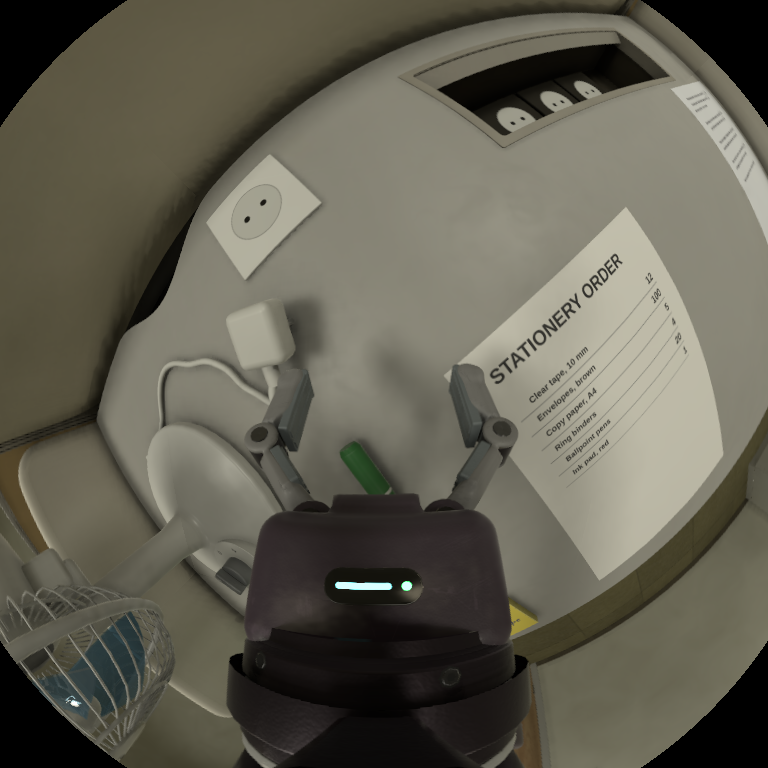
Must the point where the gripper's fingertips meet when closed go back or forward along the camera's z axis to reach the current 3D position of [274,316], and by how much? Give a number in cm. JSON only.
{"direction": "forward", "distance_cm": 3.1}

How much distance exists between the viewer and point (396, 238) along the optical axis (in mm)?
168

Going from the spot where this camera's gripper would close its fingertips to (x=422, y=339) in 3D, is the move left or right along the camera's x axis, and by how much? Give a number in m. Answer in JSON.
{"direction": "right", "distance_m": 0.027}

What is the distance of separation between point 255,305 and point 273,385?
53 mm

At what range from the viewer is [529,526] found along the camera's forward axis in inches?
7.39

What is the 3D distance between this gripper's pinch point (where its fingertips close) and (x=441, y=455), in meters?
0.095

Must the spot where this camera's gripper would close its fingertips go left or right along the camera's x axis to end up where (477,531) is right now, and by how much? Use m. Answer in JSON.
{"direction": "right", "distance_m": 0.022}

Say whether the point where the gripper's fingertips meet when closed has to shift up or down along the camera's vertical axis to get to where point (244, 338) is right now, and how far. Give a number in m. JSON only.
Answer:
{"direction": "up", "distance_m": 0.028}

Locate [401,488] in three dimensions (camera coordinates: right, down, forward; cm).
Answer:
(1.3, 7.8, 19.9)

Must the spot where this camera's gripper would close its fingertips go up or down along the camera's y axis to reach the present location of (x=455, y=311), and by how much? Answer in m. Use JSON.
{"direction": "up", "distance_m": 0.047}

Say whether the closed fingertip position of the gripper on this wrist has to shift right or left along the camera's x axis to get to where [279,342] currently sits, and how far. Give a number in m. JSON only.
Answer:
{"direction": "left", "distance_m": 0.060}

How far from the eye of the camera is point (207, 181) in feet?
0.624

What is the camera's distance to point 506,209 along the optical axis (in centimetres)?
15.1

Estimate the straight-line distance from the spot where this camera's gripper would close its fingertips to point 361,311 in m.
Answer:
0.079

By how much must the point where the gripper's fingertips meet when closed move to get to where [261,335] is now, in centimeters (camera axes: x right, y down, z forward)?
(-7.0, -2.8, 3.1)

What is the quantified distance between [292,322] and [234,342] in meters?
0.045

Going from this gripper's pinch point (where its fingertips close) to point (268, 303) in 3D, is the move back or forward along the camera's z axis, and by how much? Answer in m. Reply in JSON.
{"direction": "forward", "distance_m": 0.028}

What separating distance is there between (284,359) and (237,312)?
0.042 metres

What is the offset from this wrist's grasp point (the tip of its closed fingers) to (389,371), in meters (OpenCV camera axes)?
(0.005, -0.008, 0.065)

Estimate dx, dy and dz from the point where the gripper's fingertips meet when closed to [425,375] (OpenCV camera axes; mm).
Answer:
(29, -6, 61)
